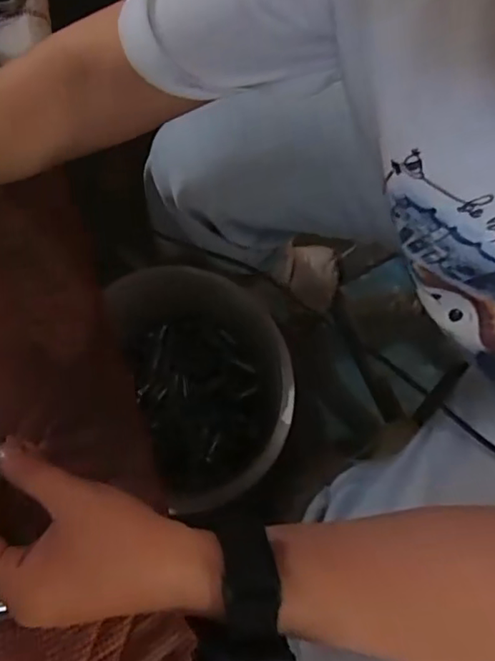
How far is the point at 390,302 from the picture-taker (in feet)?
3.05

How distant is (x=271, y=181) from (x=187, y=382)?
1.435ft

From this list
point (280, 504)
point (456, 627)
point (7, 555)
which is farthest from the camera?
point (280, 504)

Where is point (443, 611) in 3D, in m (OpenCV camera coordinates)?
(0.081, 0.119, 0.311)

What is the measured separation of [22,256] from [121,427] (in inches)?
5.95

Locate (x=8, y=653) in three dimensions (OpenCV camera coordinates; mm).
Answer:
(-141, 176, 335)

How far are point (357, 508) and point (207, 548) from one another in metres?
0.18

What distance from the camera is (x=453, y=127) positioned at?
0.771ft

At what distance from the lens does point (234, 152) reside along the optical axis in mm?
390

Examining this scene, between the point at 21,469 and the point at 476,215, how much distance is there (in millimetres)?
249

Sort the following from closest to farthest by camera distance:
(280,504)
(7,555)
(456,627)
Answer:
(7,555) → (456,627) → (280,504)

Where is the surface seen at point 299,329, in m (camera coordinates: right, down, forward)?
(0.067, -0.017, 0.899)

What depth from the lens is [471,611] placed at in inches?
12.28

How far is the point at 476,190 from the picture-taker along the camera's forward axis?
253 millimetres

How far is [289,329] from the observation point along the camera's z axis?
89.7 cm

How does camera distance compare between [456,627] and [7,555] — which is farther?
[456,627]

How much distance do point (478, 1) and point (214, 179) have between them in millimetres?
250

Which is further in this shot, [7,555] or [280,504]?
[280,504]

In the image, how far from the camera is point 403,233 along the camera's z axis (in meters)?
0.31

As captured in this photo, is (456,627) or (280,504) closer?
(456,627)

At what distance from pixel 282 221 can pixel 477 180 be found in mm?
245

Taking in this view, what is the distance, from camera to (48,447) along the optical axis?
0.37 meters

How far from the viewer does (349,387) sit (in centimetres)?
89.1
